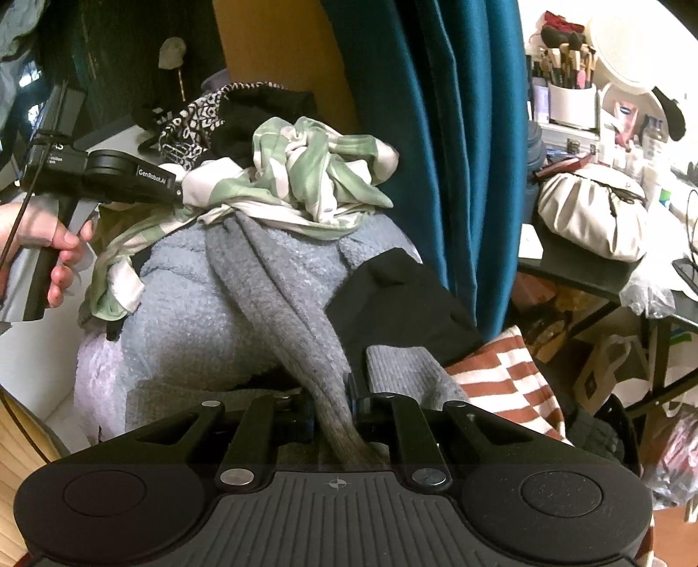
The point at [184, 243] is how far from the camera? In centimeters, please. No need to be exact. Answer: approx. 29 cm
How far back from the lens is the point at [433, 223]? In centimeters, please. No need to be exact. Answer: approx. 36 cm
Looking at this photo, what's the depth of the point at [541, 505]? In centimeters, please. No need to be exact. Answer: approx. 4 cm
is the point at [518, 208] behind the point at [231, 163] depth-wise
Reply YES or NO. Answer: YES
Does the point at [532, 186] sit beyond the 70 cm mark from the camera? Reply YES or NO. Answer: NO
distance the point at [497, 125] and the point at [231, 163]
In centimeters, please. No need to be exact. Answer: approx. 28 cm
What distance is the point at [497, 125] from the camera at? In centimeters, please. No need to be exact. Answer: approx. 28 cm
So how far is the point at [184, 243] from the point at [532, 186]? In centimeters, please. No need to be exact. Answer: approx. 52 cm
